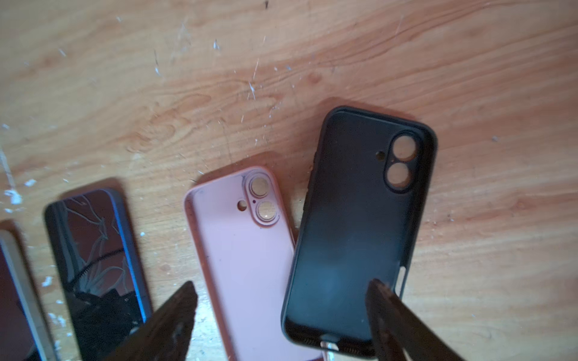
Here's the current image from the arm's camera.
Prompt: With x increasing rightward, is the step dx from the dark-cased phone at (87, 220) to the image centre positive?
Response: Yes

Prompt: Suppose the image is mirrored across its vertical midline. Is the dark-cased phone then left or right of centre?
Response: Right

